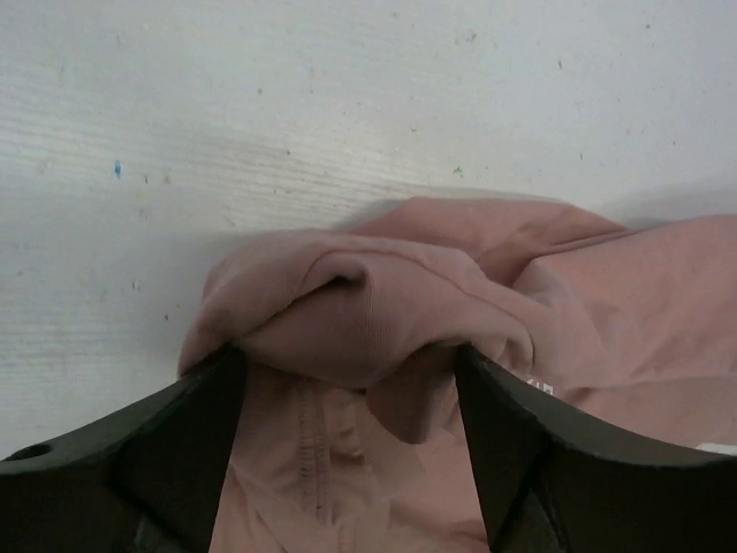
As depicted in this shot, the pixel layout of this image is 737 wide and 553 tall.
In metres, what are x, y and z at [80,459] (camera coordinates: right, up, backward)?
(-0.044, -0.027, -0.066)

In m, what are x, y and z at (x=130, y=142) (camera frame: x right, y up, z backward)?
(-0.099, 0.056, -0.179)

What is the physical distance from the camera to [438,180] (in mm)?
232

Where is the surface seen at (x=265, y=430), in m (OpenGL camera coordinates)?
(-0.038, -0.051, -0.153)

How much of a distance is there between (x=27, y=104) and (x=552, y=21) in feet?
0.828

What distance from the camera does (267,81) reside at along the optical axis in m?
0.195

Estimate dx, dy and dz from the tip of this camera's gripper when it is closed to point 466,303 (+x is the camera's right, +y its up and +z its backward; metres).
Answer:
(0.038, 0.017, -0.001)

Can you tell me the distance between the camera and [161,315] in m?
0.192

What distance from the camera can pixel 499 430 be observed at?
0.103 m

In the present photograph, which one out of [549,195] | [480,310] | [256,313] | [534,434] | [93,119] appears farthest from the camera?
[549,195]

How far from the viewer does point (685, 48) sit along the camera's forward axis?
284 mm

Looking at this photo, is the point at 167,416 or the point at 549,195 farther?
the point at 549,195

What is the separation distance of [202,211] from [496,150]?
155 millimetres

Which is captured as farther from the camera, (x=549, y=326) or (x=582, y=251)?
(x=582, y=251)

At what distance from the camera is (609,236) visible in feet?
0.823

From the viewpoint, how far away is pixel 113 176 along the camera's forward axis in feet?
0.585

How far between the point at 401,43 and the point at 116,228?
0.505 feet

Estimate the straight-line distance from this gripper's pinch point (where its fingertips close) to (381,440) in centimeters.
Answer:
5.1

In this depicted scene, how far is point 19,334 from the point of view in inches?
6.86

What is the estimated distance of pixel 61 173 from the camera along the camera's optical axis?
0.172 metres

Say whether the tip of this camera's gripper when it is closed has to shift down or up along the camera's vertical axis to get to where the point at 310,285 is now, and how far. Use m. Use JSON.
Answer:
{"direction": "up", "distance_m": 0.023}

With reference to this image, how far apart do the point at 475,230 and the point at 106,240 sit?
0.535 ft

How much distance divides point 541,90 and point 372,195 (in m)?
0.118

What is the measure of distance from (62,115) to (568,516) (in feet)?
0.675

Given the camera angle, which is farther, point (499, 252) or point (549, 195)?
point (549, 195)

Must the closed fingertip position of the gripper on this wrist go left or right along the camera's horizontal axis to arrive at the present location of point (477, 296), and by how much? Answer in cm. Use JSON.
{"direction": "right", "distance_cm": 4.3}

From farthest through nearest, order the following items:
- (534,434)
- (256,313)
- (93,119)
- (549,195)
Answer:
1. (549,195)
2. (93,119)
3. (256,313)
4. (534,434)
